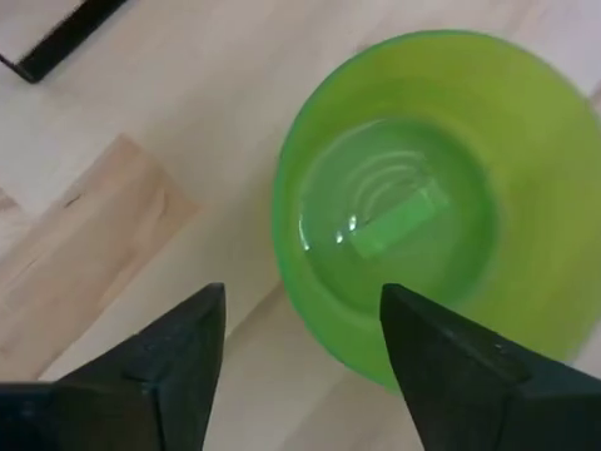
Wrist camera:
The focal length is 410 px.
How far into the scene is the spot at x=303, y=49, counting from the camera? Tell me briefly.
Around 0.174 meters.
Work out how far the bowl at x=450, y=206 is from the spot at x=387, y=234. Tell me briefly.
About 0.031 meters apart.
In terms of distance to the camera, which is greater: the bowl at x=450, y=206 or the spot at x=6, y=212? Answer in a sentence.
The bowl at x=450, y=206 is deeper.
